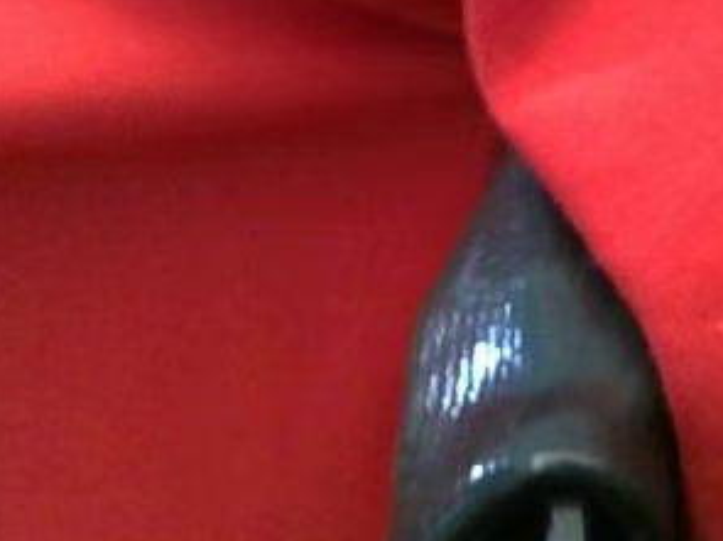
Estimate depth: the surface at (601,233). Tell me briefly.
Answer: 0.056 metres.
Along the viewing direction, how far away is the surface at (368,62)? Tell me briefly.
Answer: Roughly 0.082 metres from the viewpoint.
I'm trying to tell which is farther from the camera, the surface at (596,121) or the surface at (314,69). Tell me briefly.
Answer: Farther: the surface at (314,69)
How much distance separates the camera from the surface at (640,319)? Tell me briefly.
Answer: Somewhere near 0.054 metres.
